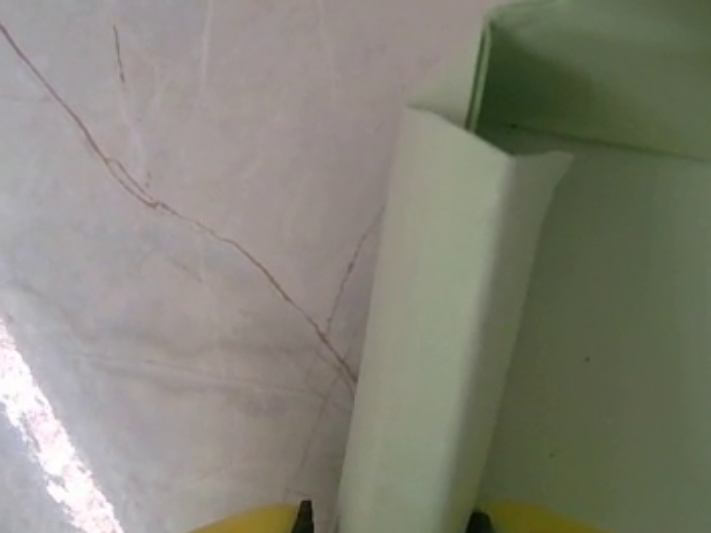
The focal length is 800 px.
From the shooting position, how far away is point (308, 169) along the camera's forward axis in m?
0.098

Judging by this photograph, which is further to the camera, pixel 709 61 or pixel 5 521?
pixel 5 521

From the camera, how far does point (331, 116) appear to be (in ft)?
0.318

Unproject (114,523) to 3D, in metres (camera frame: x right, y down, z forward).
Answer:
(-0.032, 0.034, 0.106)

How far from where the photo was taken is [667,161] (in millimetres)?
91

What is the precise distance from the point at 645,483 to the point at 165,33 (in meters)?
0.080

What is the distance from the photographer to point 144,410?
0.104 meters

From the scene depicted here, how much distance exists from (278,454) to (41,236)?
0.134 feet

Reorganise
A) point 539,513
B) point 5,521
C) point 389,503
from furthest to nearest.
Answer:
point 5,521 > point 539,513 > point 389,503

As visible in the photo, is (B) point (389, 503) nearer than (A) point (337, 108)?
Yes

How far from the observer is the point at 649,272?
0.092m

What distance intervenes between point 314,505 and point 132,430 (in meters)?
0.026

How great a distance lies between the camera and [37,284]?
0.102 m

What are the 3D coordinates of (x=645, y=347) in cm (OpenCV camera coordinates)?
(3.4, 0.9, 9.3)

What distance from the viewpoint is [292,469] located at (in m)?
0.104

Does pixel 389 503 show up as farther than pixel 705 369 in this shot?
No

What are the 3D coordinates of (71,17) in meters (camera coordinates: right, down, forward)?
(-0.034, -0.030, 0.097)

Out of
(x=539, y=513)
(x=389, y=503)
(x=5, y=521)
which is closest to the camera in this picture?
(x=389, y=503)

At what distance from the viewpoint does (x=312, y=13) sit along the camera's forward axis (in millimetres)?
95

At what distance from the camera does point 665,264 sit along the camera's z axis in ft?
0.300

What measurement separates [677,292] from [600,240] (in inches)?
0.43

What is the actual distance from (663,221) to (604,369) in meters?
0.019
